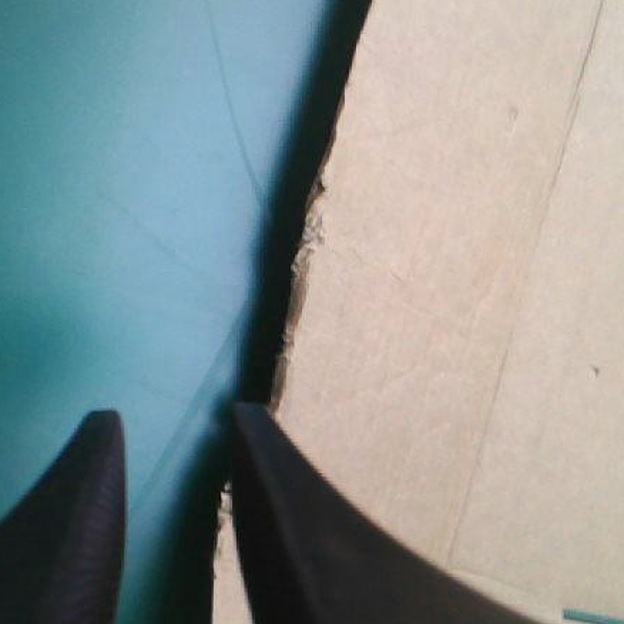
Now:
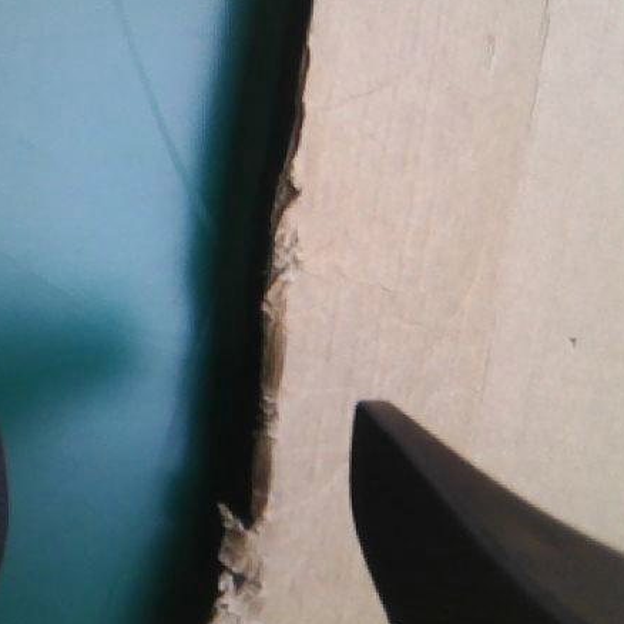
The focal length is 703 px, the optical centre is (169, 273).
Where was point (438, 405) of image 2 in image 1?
[445, 387]
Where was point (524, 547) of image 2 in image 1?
on the gripper
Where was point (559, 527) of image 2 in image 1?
on the gripper
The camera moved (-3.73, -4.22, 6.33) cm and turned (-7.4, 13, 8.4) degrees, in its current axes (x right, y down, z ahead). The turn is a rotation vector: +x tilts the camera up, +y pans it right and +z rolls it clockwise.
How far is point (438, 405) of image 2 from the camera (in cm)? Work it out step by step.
Same point in image 1: (445, 387)
Lens distortion: small
With the camera's turn undone = (445, 387) rotated by (7.4, -13, -8.4) degrees = (278, 264)
Shift in x = 278 - 438 = -160 px
Pixels from centre = 278 - 169 = 109 px
Depth = (focal length * move right - pixels from centre * move ahead) / shift = (703 * (-3.73) - 109 * 6.33) / (-160) = (-2622.19 - 689.97) / (-160) = -3312.16 / (-160) = 20.7 cm
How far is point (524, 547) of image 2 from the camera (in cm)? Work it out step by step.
Same point in image 1: it moves with the camera, so can't triangulate
Estimated depth ≈ 7.4 cm
